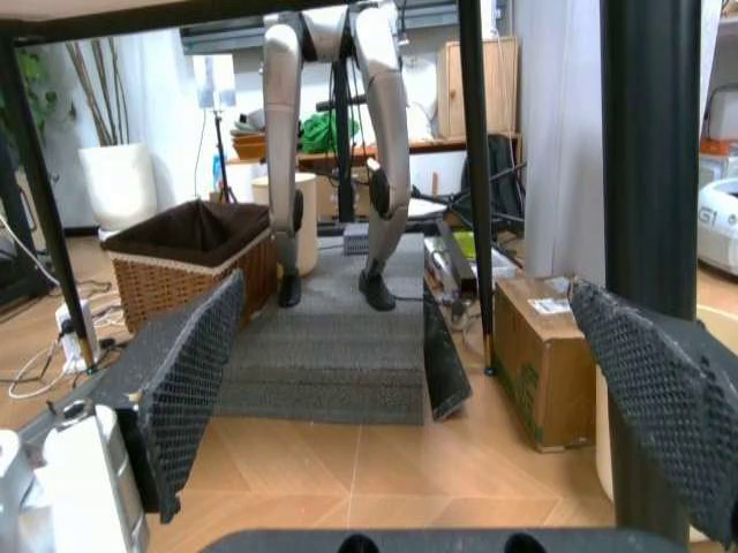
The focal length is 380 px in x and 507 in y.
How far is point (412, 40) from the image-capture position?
7.474 ft

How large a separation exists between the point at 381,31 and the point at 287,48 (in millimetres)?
238

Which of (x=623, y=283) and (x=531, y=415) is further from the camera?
(x=531, y=415)

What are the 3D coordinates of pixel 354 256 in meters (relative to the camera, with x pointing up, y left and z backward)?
(0.060, 0.048, -1.554)

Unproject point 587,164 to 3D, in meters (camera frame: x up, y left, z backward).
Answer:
(0.202, -0.537, -0.898)

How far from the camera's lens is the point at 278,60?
92.9 cm

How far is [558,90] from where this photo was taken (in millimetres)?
1003

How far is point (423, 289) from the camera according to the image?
1260mm

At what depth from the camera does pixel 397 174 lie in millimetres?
946

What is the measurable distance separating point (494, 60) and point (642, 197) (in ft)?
6.817

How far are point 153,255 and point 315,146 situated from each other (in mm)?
1399

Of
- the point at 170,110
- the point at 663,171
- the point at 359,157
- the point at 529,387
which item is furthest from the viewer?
the point at 170,110

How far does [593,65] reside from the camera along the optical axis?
864mm

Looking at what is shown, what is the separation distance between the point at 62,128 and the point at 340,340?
111.55 inches

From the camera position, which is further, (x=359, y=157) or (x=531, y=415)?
(x=359, y=157)

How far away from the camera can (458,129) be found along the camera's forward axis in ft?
7.109

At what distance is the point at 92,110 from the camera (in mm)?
2309

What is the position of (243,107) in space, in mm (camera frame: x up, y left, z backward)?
(841, 818, -2486)

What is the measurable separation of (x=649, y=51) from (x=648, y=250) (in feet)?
0.286

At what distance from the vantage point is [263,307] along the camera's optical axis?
3.975 feet

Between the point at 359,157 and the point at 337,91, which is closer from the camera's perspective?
the point at 337,91

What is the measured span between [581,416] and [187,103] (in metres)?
2.677

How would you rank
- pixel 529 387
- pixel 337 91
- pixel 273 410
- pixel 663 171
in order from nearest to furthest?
pixel 663 171, pixel 529 387, pixel 273 410, pixel 337 91
